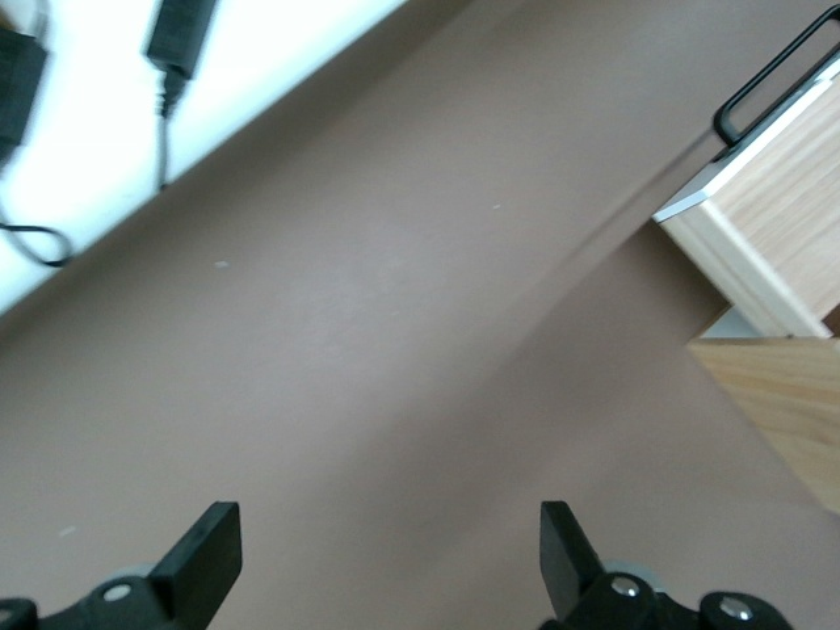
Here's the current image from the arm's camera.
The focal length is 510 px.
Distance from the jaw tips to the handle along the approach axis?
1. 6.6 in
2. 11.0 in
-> 2. 11.0 in
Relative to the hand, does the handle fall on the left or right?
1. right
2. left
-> 1. right
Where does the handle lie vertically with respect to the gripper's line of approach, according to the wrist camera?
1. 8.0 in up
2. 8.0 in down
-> 1. 8.0 in up
